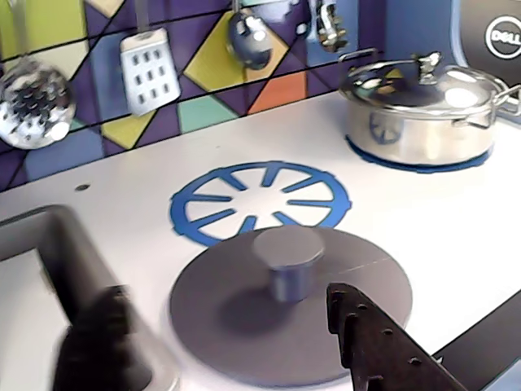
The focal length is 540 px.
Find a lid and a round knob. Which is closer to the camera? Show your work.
Lid: at (457, 93), depth ≈ 31.5 cm
Round knob: at (290, 248), depth ≈ 20.0 cm
Compare the depths: 20.0 < 31.5
Answer: round knob
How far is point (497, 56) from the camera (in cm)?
64.0
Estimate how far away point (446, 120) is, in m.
0.29
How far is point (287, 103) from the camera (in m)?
0.43
